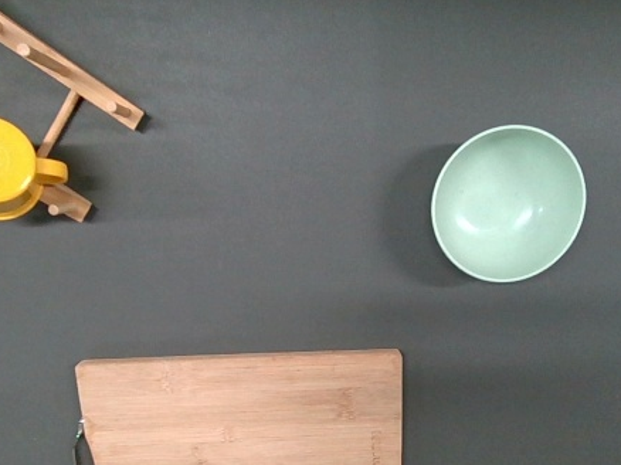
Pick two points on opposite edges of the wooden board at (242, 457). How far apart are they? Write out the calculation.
Real size ≈ 32.3 cm
Endpoints: (95, 462), (400, 452)
Size in pixels = √((400 - 95)² + (462 - 452)²) = 305 px
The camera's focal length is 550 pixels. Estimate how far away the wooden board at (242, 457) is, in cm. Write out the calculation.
Depth = focal length × real size / size in pixels = 550 × 32.3 / 305 = 58.2 cm
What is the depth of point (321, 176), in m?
0.52
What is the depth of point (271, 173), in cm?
52.2
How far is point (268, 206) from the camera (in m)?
0.53
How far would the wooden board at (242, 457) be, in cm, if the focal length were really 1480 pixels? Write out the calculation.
Depth = focal length × real size / size in pixels = 1480 × 32.3 / 305 = 156.7 cm
